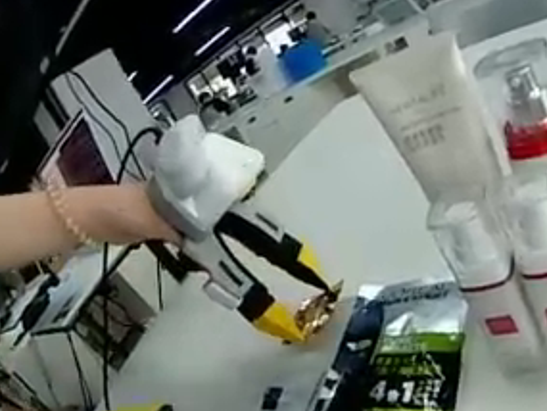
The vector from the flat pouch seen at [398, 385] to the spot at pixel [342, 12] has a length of 223.8 in.
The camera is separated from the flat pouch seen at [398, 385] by 9.5 in.
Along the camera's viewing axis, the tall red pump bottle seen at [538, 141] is 6.1 in out.
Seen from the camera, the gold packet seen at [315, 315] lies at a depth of 13.9 in.
